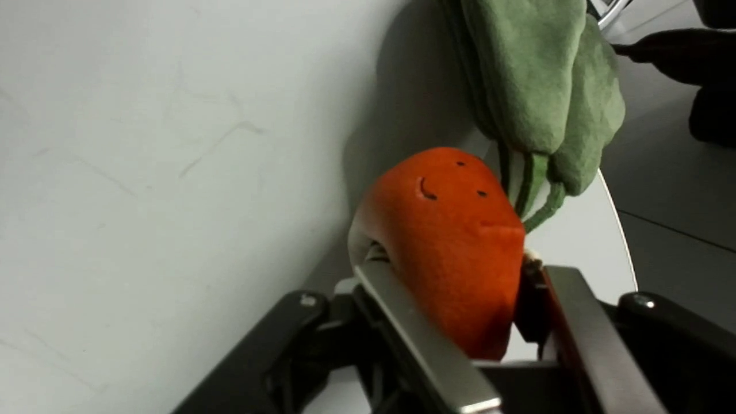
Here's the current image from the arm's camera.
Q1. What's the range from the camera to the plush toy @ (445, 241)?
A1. 12.4 cm from the camera.

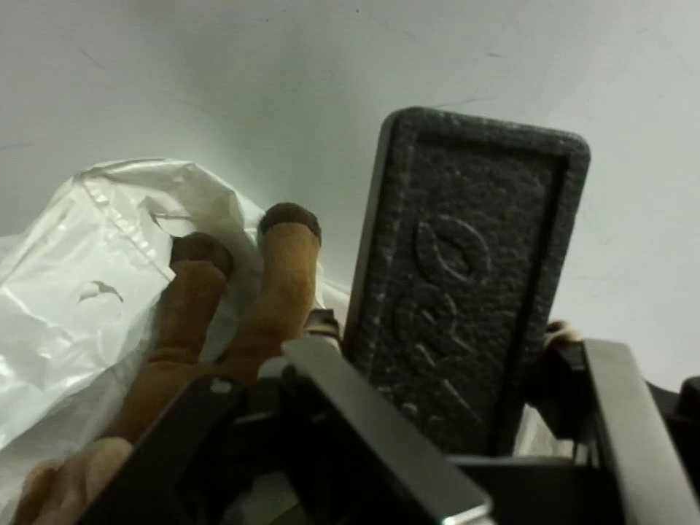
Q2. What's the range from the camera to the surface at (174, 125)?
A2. 28.7 cm from the camera.

